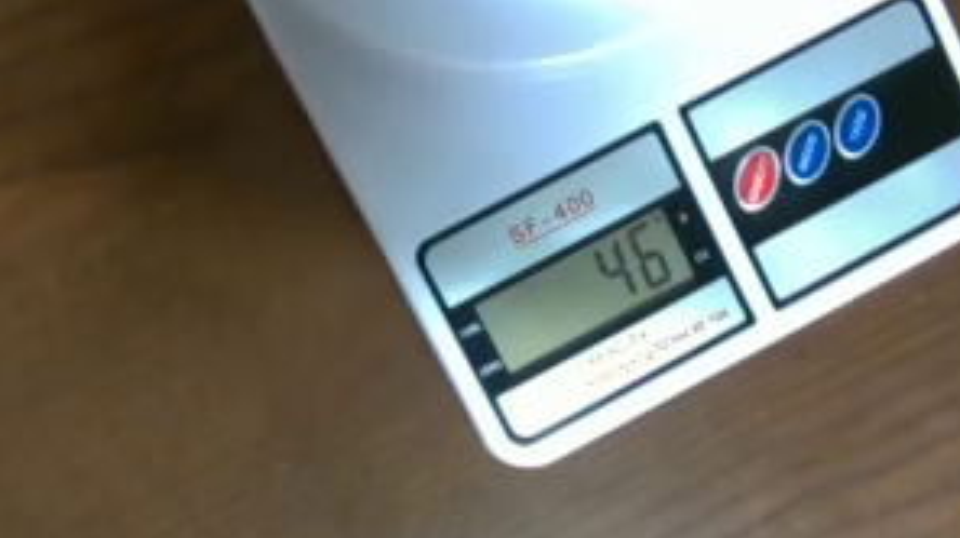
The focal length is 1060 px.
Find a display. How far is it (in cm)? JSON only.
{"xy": [630, 264], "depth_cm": 25.8}
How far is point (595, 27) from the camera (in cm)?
24.1
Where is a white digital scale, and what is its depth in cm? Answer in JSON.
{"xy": [624, 59], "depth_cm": 25.2}
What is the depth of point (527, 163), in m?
0.253
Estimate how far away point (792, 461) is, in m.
0.276
